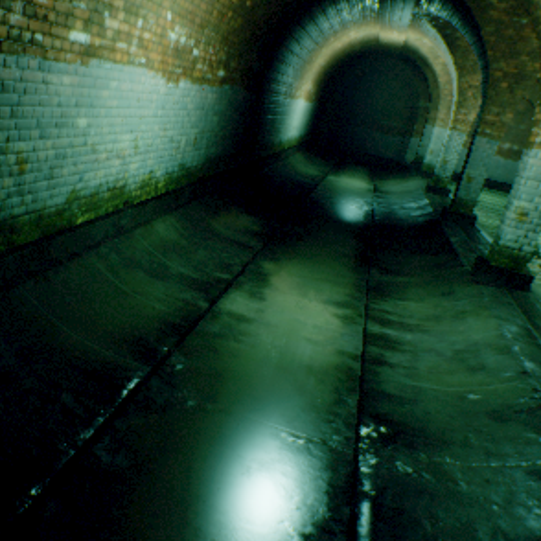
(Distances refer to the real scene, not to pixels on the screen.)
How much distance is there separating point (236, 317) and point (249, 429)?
7.24 ft

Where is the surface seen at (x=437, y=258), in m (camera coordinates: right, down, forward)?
(2.62, -0.19, 10.32)

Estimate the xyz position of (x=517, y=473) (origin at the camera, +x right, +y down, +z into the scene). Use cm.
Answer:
(158, 134, 423)

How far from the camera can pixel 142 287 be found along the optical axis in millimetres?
6088

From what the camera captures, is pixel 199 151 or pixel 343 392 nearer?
pixel 343 392

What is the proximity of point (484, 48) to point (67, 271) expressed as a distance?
10.1m

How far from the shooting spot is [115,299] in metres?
5.56

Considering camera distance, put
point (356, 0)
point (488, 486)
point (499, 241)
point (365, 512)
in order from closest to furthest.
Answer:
point (365, 512) < point (488, 486) < point (499, 241) < point (356, 0)

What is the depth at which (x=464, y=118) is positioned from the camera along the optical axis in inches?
698

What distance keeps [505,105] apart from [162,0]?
8.66 metres

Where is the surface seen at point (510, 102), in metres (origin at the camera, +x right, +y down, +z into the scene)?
(4.61, -3.34, 12.79)

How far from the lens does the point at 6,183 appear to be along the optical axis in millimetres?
4411

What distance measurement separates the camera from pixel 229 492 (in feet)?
12.0

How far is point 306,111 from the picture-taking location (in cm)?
2297

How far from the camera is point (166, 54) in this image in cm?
702

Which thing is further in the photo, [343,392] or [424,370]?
[424,370]

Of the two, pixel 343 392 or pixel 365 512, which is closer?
pixel 365 512

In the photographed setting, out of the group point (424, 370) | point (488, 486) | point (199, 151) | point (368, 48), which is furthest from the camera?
point (368, 48)

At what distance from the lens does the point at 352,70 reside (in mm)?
27086

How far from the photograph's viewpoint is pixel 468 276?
8.84m

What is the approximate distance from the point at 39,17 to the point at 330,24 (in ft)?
42.7

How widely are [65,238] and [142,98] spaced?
2.15 m

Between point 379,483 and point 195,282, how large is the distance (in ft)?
11.4
